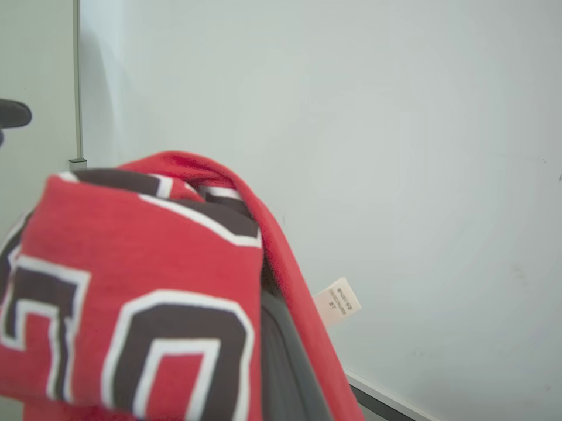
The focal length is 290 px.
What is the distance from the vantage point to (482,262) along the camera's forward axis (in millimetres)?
514

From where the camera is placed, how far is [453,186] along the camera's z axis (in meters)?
0.514

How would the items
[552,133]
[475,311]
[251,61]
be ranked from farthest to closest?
[251,61], [475,311], [552,133]

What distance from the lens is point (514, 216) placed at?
483 millimetres

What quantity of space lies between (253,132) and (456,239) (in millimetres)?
454

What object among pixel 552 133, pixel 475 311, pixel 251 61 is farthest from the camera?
pixel 251 61

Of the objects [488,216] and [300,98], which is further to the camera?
[300,98]

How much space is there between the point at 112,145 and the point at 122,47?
0.298 metres

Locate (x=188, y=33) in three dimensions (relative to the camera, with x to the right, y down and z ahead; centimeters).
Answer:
(-22.1, -42.4, 68.3)

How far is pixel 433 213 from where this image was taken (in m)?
0.534

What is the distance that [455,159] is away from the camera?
1.659 ft

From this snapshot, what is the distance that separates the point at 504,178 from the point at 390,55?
26.8 cm

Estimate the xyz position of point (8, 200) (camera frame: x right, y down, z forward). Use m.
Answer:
(-0.628, -0.027, 0.571)

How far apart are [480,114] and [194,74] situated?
0.595 metres

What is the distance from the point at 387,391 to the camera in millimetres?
635

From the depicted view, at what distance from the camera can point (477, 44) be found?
46.5 cm

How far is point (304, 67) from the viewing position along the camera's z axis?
585mm

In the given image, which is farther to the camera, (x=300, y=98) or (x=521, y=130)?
(x=300, y=98)

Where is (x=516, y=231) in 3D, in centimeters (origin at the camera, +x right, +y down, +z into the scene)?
(37.0, 3.5, 48.6)

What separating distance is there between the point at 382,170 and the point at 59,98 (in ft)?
2.309

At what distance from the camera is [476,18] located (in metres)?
0.458

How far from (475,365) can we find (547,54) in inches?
20.41

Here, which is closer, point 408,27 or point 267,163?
point 408,27
